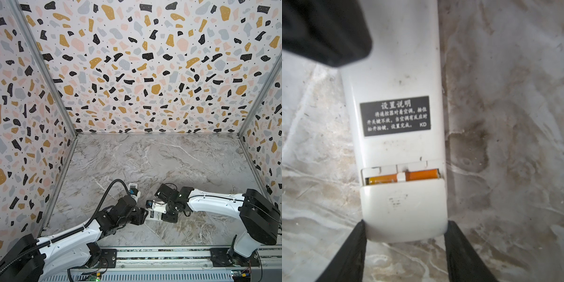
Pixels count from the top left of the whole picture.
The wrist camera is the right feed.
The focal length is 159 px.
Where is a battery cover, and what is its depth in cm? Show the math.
Location: (404, 207)
Endpoints: (362, 216), (446, 208)
Apparent size = sqrt((446 - 362)^2 + (216 - 208)^2) = 84 px
Actual size: about 4.7 cm
Distance = focal length * actual size / apparent size = 159 * 4.7 / 84 = 8.9 cm
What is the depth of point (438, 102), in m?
0.087
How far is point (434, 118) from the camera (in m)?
0.087
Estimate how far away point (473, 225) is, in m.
0.123
